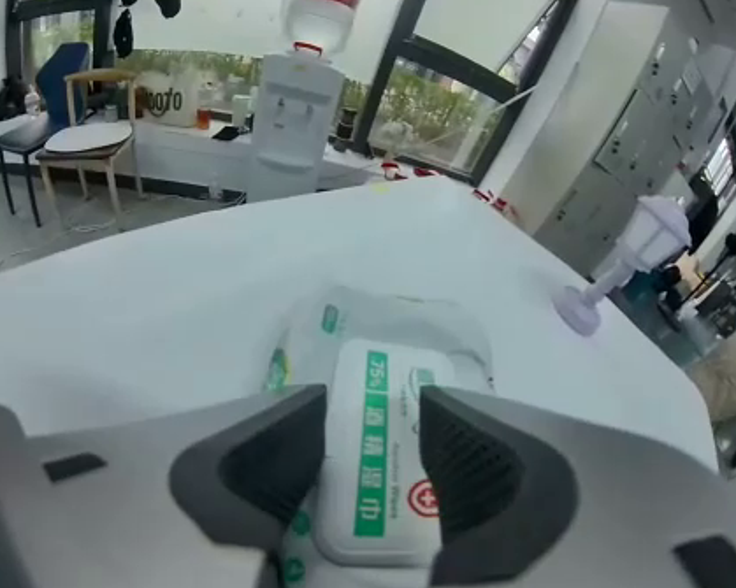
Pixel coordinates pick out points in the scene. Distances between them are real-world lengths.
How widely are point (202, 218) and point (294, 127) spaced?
89.5 cm

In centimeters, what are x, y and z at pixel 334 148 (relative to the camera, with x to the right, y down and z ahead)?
(-20.4, -87.1, 143.0)

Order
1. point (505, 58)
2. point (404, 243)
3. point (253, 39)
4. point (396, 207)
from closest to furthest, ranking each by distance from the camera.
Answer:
point (404, 243), point (396, 207), point (253, 39), point (505, 58)

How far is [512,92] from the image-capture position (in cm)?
127.3

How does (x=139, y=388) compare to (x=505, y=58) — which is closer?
(x=139, y=388)

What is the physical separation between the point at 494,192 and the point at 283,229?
1.777 metres

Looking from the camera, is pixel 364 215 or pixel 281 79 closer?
pixel 364 215

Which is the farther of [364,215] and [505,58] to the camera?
[505,58]

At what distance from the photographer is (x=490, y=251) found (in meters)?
0.338

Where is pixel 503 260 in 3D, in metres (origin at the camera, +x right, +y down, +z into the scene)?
(0.184, -0.042, 0.334)

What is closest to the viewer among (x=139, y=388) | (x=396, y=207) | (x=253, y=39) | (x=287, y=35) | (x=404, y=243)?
(x=139, y=388)

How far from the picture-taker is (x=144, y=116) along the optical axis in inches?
37.11

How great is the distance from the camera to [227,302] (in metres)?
0.168

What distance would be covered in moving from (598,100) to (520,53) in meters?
0.674

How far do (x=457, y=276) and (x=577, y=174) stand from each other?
132.1cm

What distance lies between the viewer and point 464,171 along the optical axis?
5.767 ft

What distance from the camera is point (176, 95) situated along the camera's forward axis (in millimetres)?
930

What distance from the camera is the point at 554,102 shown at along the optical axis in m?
1.083

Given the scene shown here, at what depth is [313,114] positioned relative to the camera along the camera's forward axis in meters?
0.851

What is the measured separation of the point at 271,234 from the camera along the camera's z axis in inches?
8.83

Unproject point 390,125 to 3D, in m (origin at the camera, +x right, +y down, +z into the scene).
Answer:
(0.123, -0.897, 1.234)

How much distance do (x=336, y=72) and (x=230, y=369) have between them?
102.3 centimetres

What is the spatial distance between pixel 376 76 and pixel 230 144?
2.850 feet
